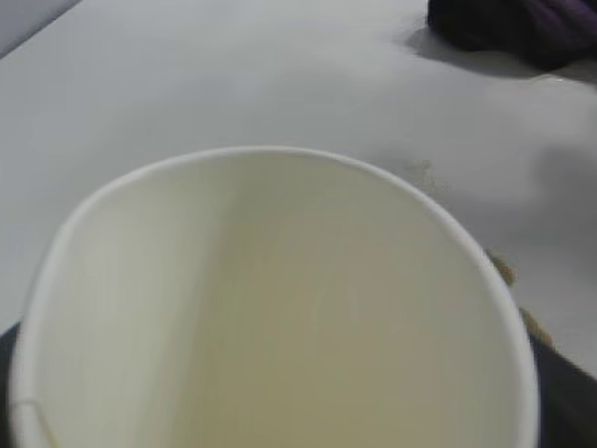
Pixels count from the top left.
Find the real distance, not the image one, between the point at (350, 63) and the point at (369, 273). 0.260 meters
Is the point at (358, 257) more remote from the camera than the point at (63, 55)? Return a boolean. false
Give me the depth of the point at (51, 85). 0.357 meters
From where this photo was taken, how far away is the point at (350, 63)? 0.368 meters
